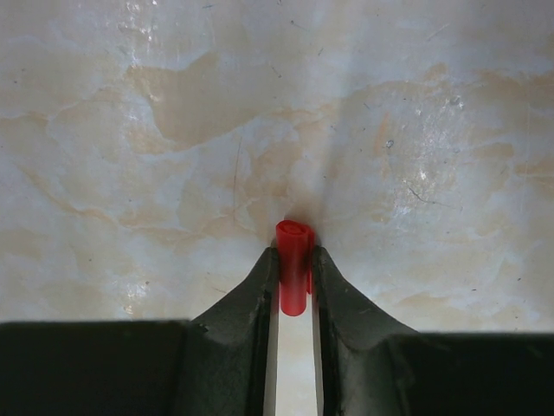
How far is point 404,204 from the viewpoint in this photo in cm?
13.7

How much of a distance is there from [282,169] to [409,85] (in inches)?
1.98

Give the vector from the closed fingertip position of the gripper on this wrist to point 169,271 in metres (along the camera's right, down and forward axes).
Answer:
(-0.053, 0.008, 0.011)

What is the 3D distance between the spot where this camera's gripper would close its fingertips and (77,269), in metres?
0.094

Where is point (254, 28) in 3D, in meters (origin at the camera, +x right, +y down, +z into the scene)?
(-0.007, -0.054, 0.112)

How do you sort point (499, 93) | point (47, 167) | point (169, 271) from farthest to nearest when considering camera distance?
1. point (169, 271)
2. point (47, 167)
3. point (499, 93)

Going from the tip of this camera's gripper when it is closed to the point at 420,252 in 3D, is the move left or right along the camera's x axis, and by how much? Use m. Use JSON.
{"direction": "right", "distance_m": 0.050}

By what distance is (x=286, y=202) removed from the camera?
14.0 centimetres

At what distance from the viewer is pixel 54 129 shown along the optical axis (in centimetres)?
13.3

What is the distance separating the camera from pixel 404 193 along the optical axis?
134mm

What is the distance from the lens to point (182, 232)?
0.493 ft

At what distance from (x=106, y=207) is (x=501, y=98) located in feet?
0.476

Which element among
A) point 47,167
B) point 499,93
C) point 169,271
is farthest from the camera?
point 169,271

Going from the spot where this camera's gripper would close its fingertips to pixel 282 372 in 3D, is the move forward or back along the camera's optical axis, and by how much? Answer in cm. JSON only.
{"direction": "forward", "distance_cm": 3.8}

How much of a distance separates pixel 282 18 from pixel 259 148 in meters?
0.042

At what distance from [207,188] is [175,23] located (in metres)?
0.055

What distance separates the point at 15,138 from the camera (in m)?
0.135

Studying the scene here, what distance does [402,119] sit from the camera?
0.398 ft

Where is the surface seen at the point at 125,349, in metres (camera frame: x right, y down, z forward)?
(-0.013, 0.012, 0.033)

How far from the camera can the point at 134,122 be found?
12.9 cm

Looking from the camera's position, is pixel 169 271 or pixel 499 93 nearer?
pixel 499 93

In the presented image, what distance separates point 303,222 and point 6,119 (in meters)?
0.110

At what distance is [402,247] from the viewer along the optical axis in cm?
14.6

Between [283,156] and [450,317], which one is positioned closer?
[283,156]

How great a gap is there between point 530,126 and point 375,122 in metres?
0.051

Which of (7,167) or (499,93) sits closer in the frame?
(499,93)

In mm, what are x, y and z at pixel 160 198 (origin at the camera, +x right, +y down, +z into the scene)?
(-44, -4, 143)
